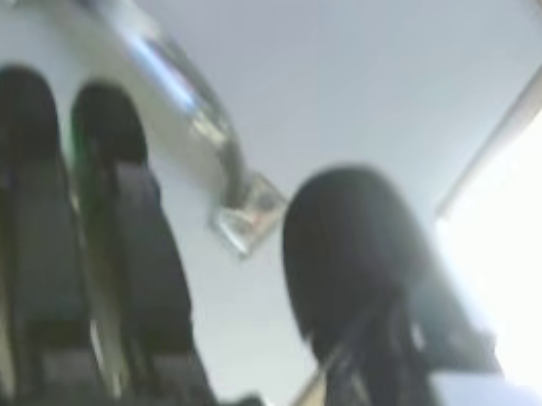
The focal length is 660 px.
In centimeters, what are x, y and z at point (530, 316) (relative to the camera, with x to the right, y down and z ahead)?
(21.1, 9.4, 55.1)

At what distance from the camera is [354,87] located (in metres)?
0.288

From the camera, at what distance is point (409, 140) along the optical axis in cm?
29.5

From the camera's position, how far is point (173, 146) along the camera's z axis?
23.6 cm

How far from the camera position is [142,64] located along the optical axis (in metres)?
0.220

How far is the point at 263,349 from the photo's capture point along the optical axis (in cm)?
23.2

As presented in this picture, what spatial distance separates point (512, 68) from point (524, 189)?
26.9 cm

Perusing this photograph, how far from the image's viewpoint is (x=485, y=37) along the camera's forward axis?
334mm

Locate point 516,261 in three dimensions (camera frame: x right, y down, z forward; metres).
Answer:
(0.199, 0.049, 0.558)

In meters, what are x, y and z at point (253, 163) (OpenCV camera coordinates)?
(-0.007, -0.014, 0.254)

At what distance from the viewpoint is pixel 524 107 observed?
335 millimetres

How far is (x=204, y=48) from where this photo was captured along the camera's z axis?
0.257 m

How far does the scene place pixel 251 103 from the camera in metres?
0.261
